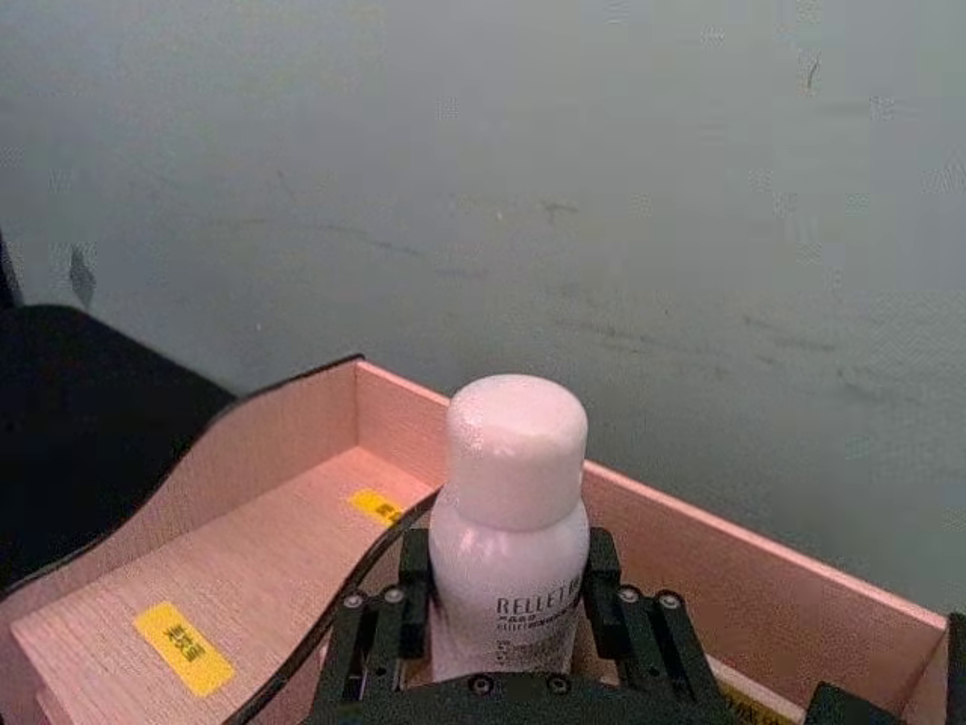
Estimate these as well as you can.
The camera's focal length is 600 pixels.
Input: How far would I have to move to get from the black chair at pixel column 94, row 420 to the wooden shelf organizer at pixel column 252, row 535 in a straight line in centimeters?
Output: Somewhere around 32.0 cm.
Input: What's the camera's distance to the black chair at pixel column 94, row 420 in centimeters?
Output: Maybe 49.9 cm.
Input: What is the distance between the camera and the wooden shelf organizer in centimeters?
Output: It's roughly 27.1 cm from the lens.
